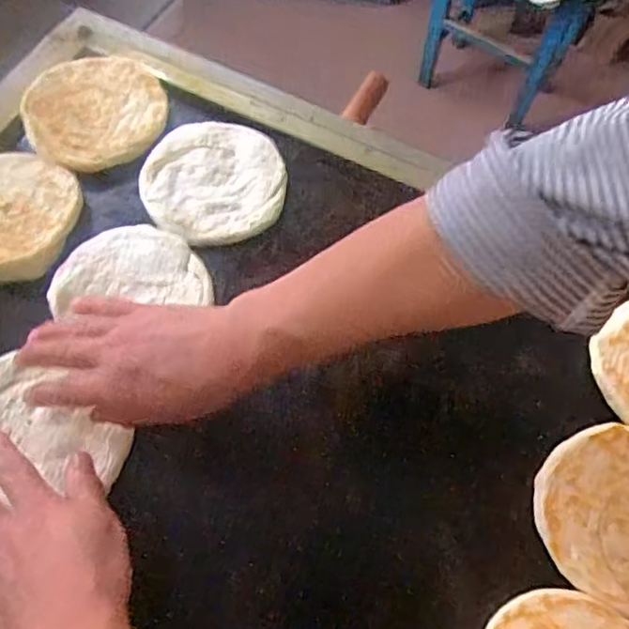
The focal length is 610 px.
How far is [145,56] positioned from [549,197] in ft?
1.61

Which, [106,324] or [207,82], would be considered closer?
[106,324]

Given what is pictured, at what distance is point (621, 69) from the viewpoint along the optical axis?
1768 mm

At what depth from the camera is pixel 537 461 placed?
1.678 ft

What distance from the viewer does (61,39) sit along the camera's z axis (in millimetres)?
646

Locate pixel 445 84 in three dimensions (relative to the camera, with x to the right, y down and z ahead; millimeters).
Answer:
(399, -703, 1865)

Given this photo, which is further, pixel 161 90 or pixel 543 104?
pixel 543 104

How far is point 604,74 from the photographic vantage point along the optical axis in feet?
5.79

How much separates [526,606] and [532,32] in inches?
66.95

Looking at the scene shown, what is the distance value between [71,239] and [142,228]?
2.59 inches

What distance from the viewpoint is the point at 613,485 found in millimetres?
440

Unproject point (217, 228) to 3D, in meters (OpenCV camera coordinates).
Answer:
(-0.086, -0.076, 0.543)

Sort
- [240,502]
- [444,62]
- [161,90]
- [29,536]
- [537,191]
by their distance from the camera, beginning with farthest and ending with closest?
[444,62] → [161,90] → [240,502] → [29,536] → [537,191]

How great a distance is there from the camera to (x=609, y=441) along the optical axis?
17.81 inches

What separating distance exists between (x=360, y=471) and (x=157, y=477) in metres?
0.17

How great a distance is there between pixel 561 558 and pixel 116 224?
0.45 meters

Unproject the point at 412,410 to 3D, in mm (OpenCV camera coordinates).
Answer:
(85, 83, 529)

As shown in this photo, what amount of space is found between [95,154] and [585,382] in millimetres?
474

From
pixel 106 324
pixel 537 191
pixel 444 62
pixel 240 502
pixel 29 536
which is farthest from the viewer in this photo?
pixel 444 62

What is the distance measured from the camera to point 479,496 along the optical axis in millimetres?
512

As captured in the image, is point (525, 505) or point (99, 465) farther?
point (525, 505)

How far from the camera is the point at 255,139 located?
583 millimetres

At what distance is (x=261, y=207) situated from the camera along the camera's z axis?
55.1 centimetres
